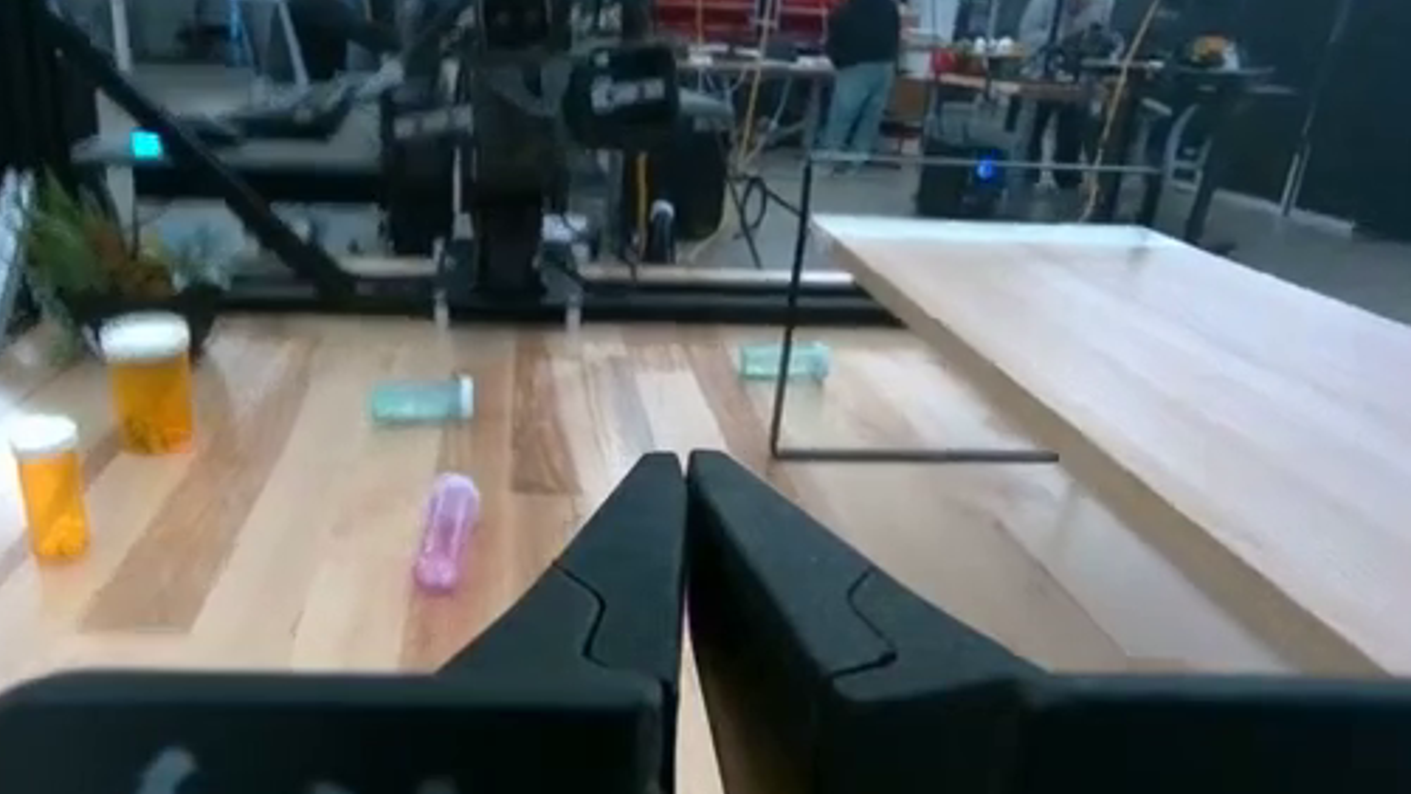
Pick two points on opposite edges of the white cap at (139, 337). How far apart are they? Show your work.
Actual span ≈ 4.5 cm
Edge pixels: (99, 337), (187, 337)
Span in pixels = 187 − 99 = 88 px
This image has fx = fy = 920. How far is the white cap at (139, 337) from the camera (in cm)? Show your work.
Distance from the camera = focal length × actual span / span in pixels = 920 × 4.5 / 88 = 47.0 cm
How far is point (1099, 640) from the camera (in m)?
0.398
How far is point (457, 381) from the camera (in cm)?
58.5
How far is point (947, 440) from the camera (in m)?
0.583
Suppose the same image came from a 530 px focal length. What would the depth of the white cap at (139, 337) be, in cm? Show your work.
Distance from the camera = focal length × actual span / span in pixels = 530 × 4.5 / 88 = 27.1 cm
